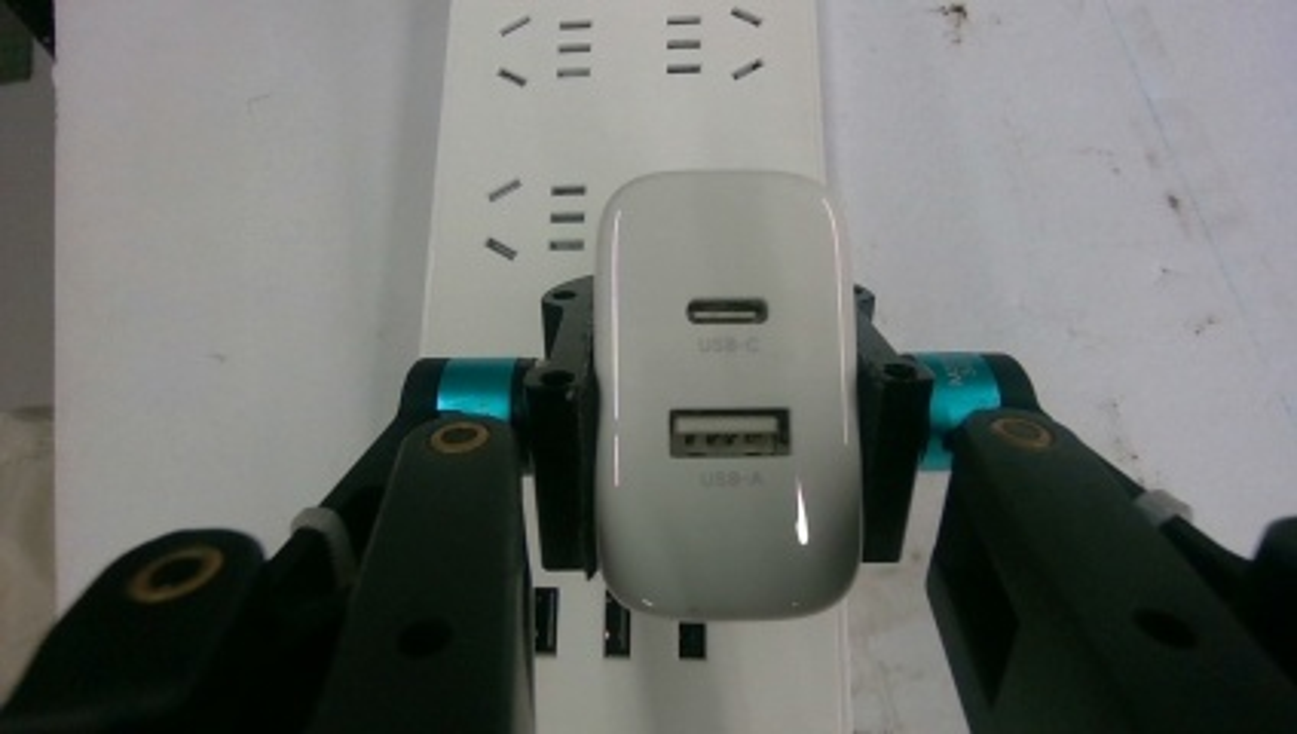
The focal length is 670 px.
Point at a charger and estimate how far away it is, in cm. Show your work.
Location: (726, 475)
Endpoints: (723, 172), (731, 615)
Span in the image = sqrt((731 - 723)^2 + (615 - 172)^2) = 443 px
Actual span ≈ 6.1 cm
Depth = focal length * actual span / span in the image = 670 * 6.1 / 443 = 9.2 cm
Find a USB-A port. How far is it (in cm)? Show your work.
Location: (714, 435)
Endpoints: (671, 434), (787, 434)
Span in the image = 787 - 671 = 116 px
Actual span ≈ 1.5 cm
Depth = focal length * actual span / span in the image = 670 * 1.5 / 116 = 8.7 cm
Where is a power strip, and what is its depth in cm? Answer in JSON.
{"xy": [607, 93], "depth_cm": 15.1}
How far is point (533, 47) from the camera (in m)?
0.155
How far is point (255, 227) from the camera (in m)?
0.183
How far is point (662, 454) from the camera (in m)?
0.088
